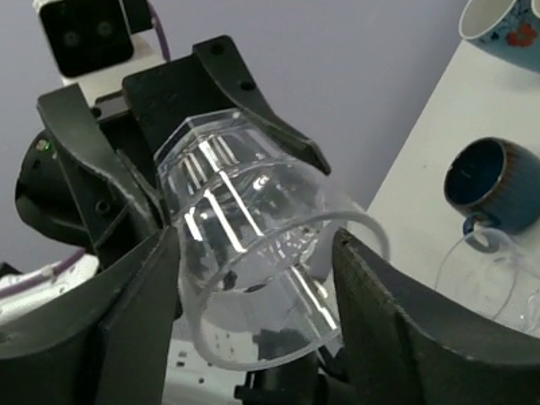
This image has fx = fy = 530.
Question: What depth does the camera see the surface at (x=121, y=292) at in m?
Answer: 0.097m

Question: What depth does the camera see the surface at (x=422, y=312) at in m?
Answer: 0.088m

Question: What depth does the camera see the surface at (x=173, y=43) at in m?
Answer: 0.701m

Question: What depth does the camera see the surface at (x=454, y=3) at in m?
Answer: 0.765m

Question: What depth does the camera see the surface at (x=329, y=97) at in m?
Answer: 0.766m

